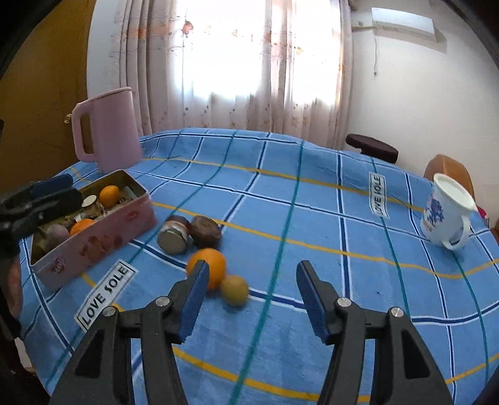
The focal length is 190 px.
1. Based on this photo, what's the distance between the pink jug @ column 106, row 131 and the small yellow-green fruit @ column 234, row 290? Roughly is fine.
My estimate is 47 cm.
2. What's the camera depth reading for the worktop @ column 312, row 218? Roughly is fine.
I'd say 26 cm.
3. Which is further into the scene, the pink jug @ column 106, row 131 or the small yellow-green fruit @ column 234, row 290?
It's the pink jug.
